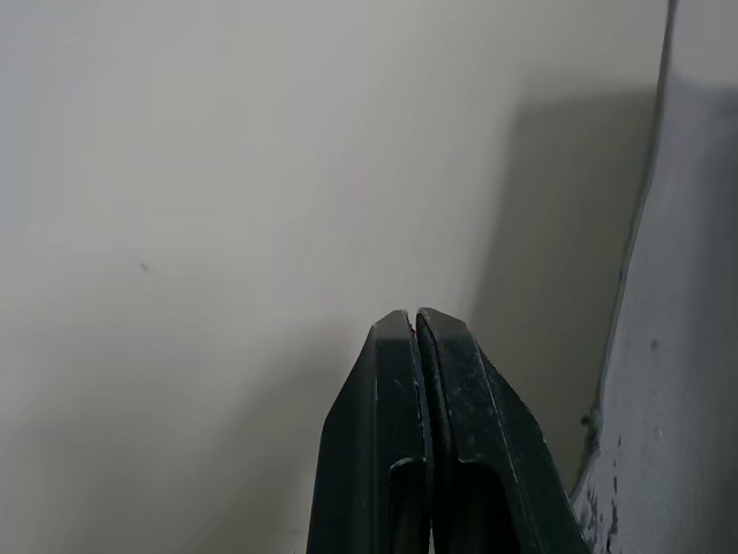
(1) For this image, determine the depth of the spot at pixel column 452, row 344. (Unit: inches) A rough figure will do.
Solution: Roughly 3 inches.
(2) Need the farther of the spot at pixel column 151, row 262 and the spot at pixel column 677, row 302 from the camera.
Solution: The spot at pixel column 151, row 262 is further.
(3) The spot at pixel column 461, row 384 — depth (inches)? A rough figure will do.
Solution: Around 3 inches.
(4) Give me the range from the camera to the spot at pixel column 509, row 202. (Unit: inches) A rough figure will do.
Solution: 5 inches or so.
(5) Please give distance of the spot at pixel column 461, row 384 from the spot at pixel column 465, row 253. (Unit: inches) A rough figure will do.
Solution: Best guess: 3 inches.
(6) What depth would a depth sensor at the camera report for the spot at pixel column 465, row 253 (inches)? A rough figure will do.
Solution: Around 5 inches.
